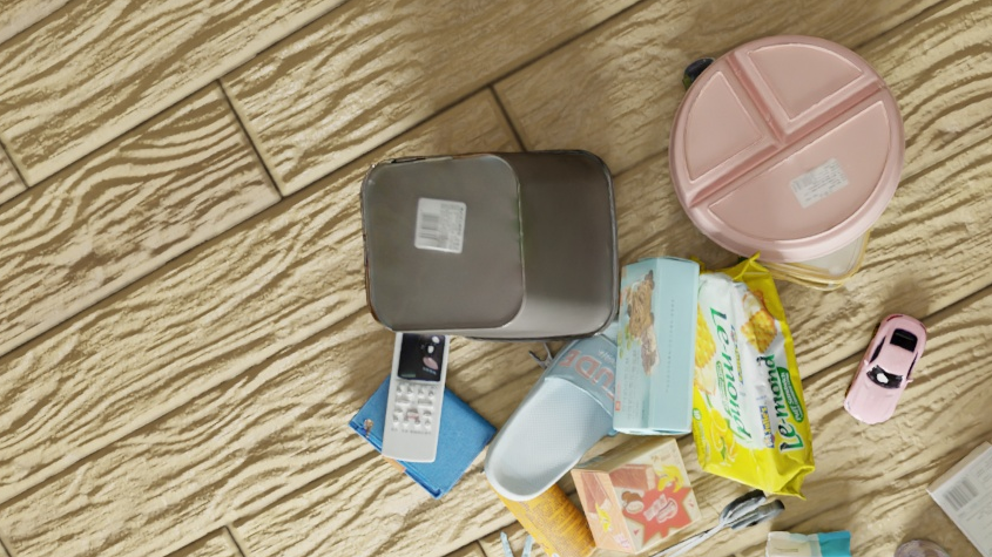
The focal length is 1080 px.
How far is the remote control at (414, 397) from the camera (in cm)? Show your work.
Opposite edges: (423, 334), (406, 462)
Real span across the line of sight ≈ 13.8 cm
Apparent span = √((423 - 406)² + (462 - 334)²) = 129 px
Depth = focal length × real span / apparent span = 1080 × 13.8 / 129 = 115.5 cm
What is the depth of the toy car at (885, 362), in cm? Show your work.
Opposite edges: (910, 316), (861, 423)
Real span across the line of sight ≈ 12.5 cm
Apparent span = √((910 - 861)² + (423 - 316)²) = 118 px
Depth = focal length × real span / apparent span = 1080 × 12.5 / 118 = 114.4 cm
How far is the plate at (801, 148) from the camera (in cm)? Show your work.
Opposite edges: (669, 148), (904, 148)
Real span across the line of sight ≈ 23.0 cm
Apparent span = 904 - 669 = 235 px
Depth = focal length × real span / apparent span = 1080 × 23.0 / 235 = 105.7 cm
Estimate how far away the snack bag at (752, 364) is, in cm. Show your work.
Opposite edges: (741, 261), (788, 496)
Real span across the line of sight ≈ 24.3 cm
Apparent span = √((788 - 741)² + (496 - 261)²) = 240 px
Depth = focal length × real span / apparent span = 1080 × 24.3 / 240 = 109.3 cm
